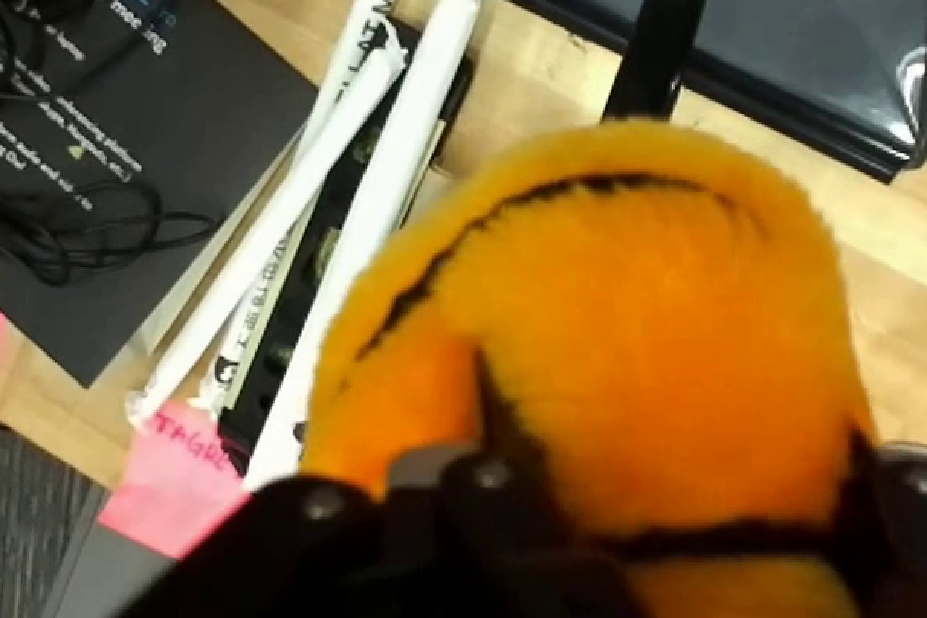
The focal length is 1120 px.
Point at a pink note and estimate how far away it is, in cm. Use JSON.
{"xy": [176, 495], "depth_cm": 58.2}
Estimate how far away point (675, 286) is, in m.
0.151
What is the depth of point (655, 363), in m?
0.146
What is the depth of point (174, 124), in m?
0.495
